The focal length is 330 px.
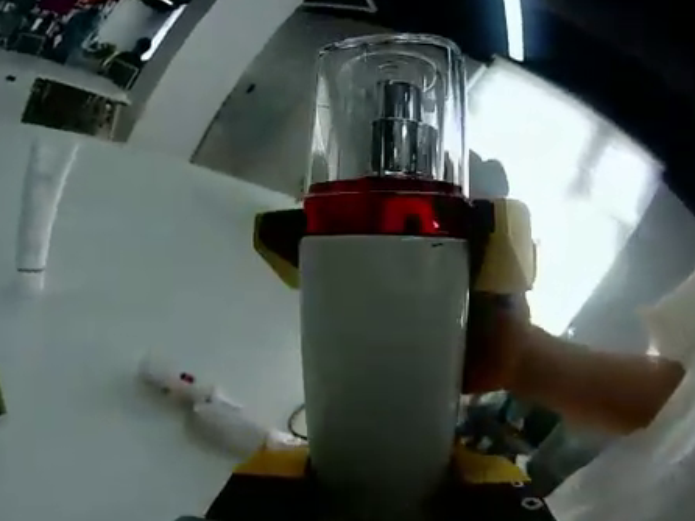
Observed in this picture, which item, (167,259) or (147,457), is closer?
(147,457)

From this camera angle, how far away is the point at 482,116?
2.296 metres

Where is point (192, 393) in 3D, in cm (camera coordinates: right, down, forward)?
(-16.0, 12.7, 28.6)

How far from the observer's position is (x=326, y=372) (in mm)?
75

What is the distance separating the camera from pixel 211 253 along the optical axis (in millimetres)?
636

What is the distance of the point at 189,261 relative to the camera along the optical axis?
55.4cm

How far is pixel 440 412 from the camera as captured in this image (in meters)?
0.072

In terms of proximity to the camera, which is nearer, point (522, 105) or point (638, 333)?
point (638, 333)

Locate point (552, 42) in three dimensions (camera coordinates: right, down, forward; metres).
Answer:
(1.495, -1.780, 1.791)

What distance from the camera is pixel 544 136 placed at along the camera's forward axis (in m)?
2.101

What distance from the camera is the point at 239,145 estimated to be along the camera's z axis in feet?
10.126

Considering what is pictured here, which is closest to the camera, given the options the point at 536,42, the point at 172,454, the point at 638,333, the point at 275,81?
the point at 172,454

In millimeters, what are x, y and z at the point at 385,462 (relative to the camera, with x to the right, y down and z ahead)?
(8, 50, 70)

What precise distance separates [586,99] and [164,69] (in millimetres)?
3289

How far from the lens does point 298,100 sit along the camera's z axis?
2.883 meters

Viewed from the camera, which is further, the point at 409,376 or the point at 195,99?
the point at 195,99

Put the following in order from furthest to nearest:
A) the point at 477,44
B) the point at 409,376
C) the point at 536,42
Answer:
1. the point at 477,44
2. the point at 536,42
3. the point at 409,376

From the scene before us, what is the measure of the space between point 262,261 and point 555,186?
7.312 ft

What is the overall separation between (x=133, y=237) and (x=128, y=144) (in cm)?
220.9

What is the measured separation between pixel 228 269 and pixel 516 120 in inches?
97.03

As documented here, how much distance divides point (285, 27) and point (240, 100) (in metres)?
1.035

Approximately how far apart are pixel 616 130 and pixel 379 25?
235.9 centimetres

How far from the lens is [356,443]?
0.072m
